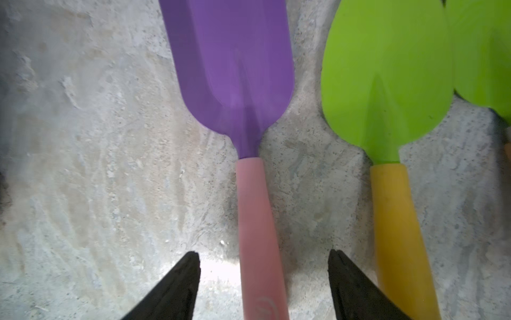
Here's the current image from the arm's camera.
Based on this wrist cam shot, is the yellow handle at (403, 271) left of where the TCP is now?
no
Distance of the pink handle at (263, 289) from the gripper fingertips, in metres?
about 0.012 m
